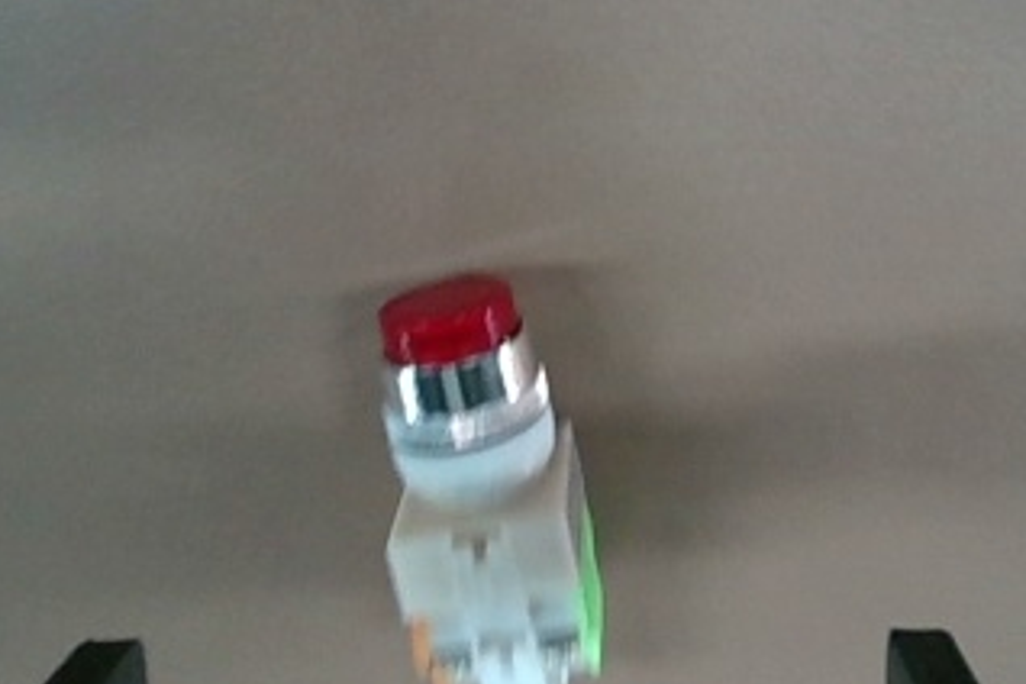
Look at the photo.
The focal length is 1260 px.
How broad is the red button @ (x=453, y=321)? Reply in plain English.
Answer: Close to 23 mm.
